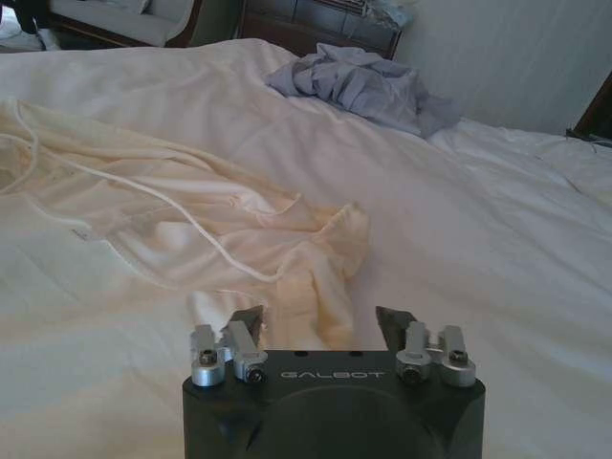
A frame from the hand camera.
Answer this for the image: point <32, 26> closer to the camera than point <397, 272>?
No
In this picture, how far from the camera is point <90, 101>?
~50 cm
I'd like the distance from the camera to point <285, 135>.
~57 cm
